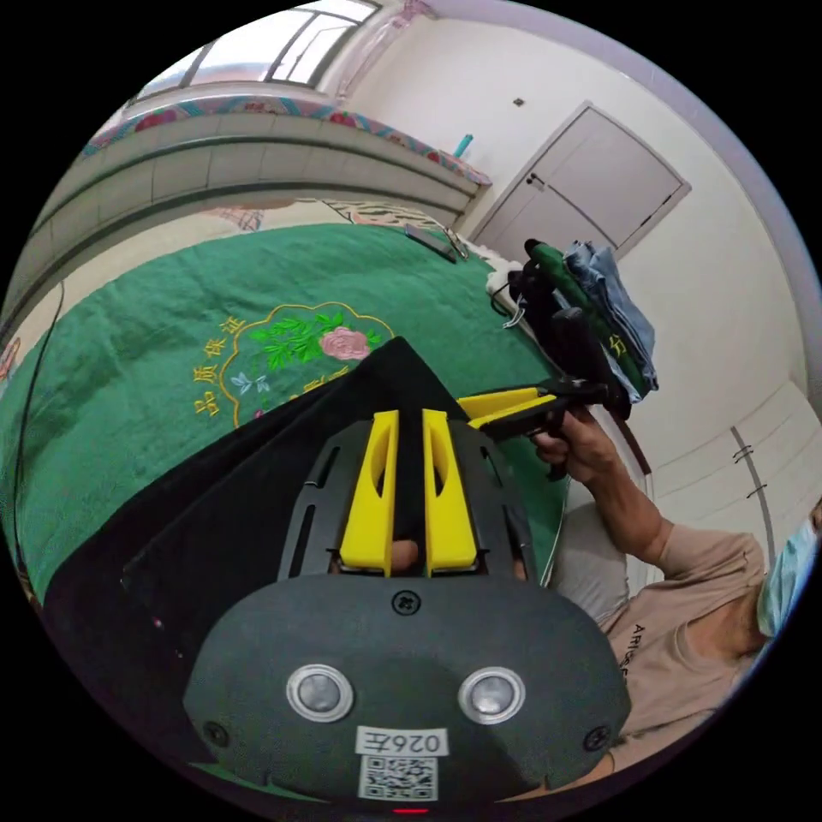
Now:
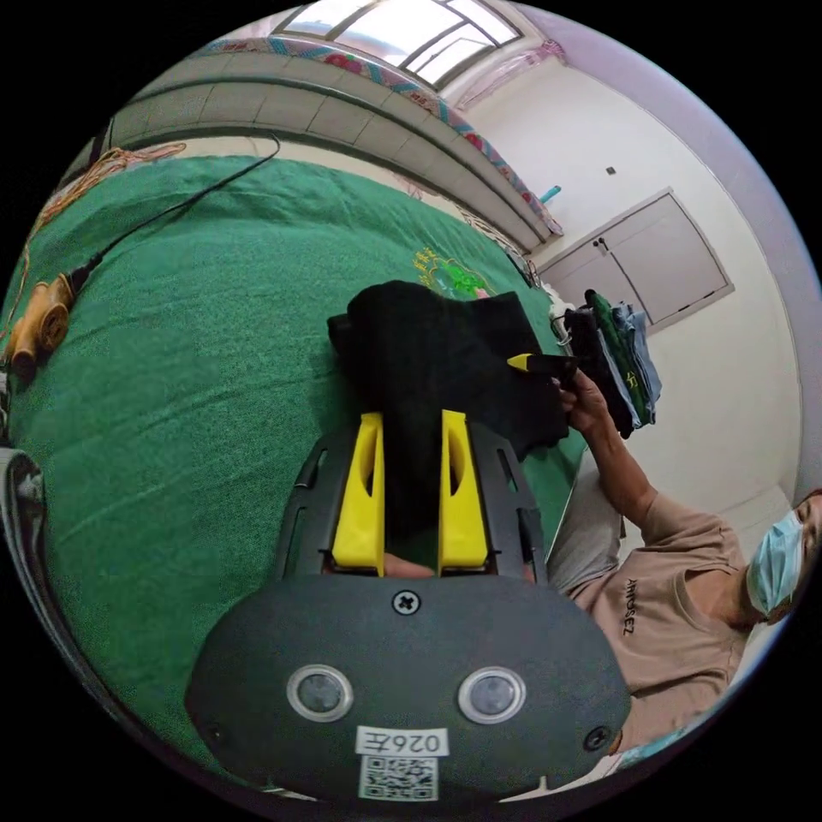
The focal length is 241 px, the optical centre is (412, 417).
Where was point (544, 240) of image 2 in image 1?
[473, 195]
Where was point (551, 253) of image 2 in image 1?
[485, 207]
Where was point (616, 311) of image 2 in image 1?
[573, 259]
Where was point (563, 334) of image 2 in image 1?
[513, 308]
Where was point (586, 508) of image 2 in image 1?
[577, 566]
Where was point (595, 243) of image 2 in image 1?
[528, 181]
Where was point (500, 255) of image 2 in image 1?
[393, 241]
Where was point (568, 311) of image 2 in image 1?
[512, 274]
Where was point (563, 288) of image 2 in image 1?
[506, 241]
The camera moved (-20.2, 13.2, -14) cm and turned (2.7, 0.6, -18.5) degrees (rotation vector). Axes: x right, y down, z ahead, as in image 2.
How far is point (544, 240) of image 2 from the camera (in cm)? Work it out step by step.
Match in image 1: (473, 195)
Lens distortion: too large to triangulate
Depth by eye: about 184.1 cm
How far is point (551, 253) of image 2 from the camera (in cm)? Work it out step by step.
Match in image 1: (485, 207)
Lens distortion: too large to triangulate
Depth by eye: about 185.9 cm
